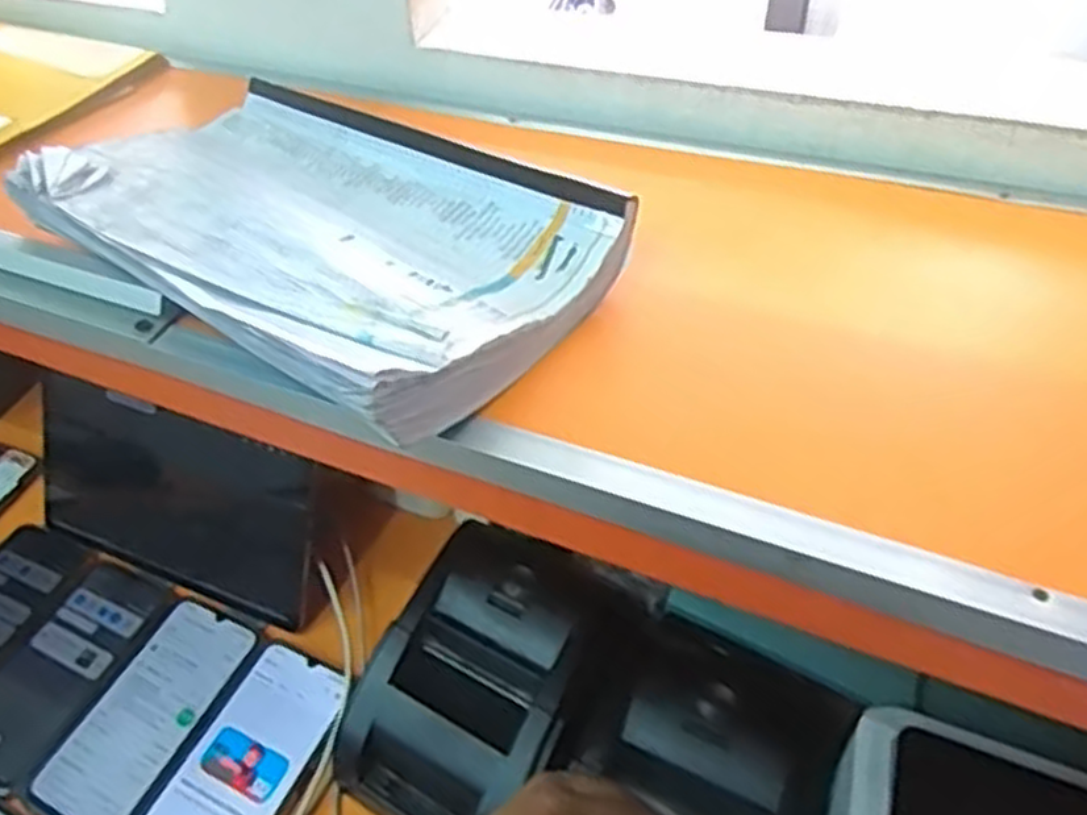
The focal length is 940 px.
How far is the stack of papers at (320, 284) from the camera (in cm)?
51.3
